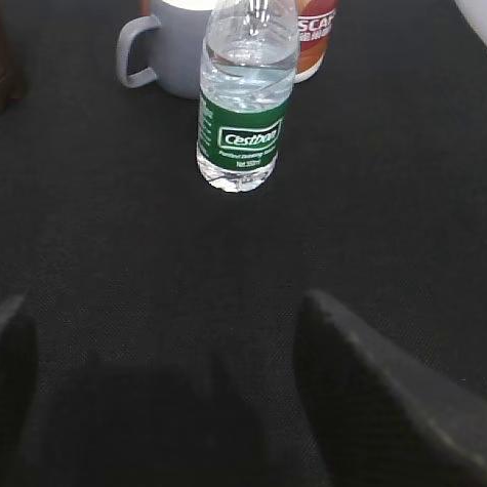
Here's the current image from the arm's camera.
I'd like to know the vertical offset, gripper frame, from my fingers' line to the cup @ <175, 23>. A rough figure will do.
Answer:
60 millimetres up.
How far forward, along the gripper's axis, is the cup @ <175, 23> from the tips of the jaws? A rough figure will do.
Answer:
Roughly 223 millimetres.
